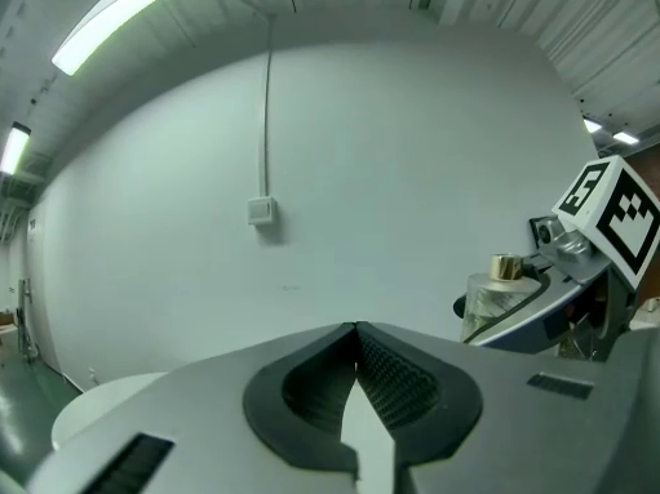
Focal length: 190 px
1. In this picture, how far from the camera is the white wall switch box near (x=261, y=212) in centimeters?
59.6
